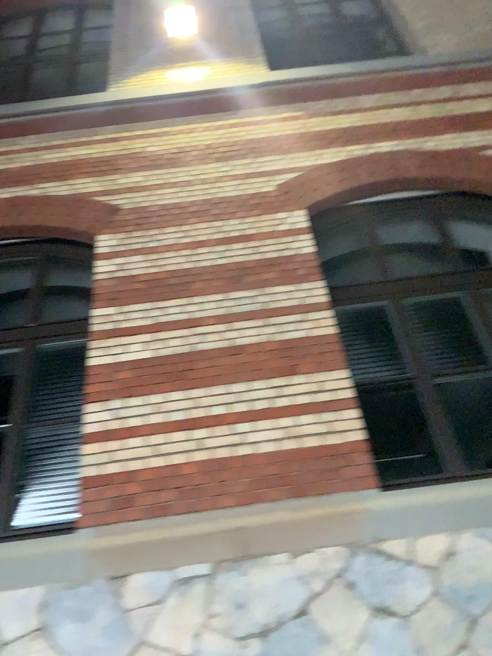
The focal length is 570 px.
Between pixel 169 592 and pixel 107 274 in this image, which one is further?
pixel 107 274

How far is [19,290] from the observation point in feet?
14.9

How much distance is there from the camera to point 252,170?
4969mm

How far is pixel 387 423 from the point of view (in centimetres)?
369

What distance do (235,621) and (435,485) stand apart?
4.17 ft

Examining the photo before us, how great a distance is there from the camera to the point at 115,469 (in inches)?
129

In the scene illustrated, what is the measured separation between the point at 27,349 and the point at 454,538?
314 cm

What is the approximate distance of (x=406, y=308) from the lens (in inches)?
169

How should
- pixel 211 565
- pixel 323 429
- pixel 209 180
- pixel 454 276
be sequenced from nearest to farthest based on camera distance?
1. pixel 211 565
2. pixel 323 429
3. pixel 454 276
4. pixel 209 180

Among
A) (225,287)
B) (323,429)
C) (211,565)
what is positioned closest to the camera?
(211,565)

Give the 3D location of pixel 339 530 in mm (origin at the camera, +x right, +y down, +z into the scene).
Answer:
(479, 1032, 2893)

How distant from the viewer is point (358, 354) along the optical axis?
4.08m

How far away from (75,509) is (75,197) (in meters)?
2.72

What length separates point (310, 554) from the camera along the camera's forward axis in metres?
2.82

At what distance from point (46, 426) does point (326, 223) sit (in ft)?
8.87

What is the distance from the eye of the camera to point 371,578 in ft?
9.00

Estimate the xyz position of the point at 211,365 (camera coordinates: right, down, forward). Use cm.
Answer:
(-22, 24, 369)

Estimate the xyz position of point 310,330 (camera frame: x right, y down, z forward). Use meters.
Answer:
(0.44, 0.02, 3.83)

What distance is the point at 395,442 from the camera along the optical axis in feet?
11.7

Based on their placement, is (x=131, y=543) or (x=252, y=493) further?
(x=252, y=493)

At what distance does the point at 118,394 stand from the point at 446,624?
220 cm

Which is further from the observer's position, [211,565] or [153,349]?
[153,349]

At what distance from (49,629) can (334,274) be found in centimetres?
301
